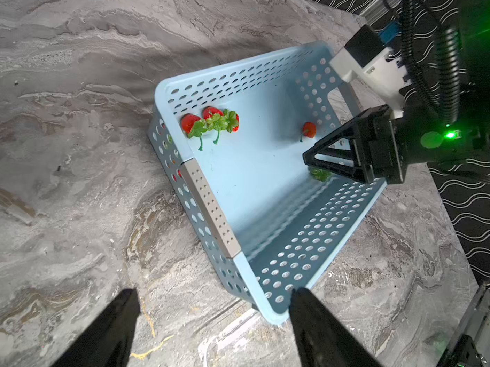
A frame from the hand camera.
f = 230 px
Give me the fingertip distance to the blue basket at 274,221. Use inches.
9.3in from the fingertips.

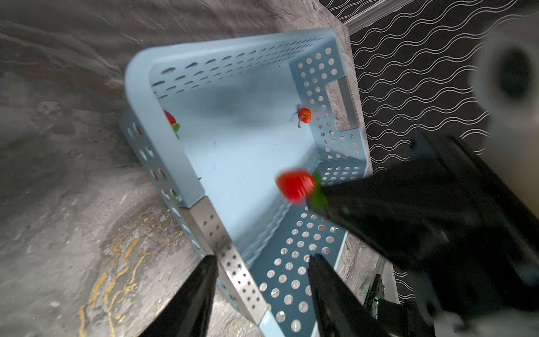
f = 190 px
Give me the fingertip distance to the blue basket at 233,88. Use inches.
7.3in from the fingertips.

